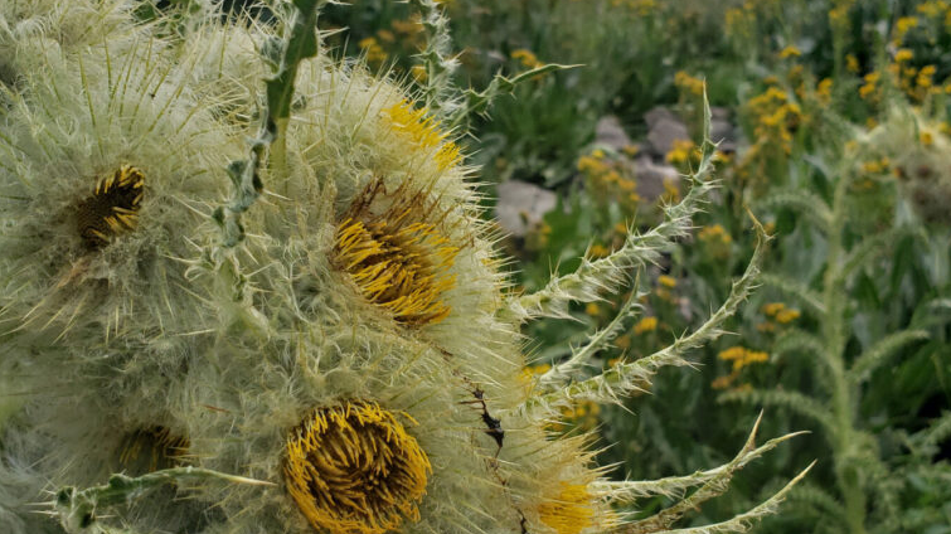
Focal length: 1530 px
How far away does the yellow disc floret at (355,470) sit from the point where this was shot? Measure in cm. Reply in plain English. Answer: Close to 22.0 centimeters.
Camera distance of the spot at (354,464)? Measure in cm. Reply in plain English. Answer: 21.9 centimeters or so.
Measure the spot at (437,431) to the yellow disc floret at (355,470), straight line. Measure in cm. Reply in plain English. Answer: Straight line: 1.4 centimeters.
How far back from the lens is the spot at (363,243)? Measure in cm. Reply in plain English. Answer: 22.4 centimeters.
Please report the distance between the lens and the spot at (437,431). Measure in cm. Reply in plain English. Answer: It's 22.4 centimeters away.
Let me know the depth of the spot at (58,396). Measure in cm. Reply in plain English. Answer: I'd estimate 22.6 centimeters.
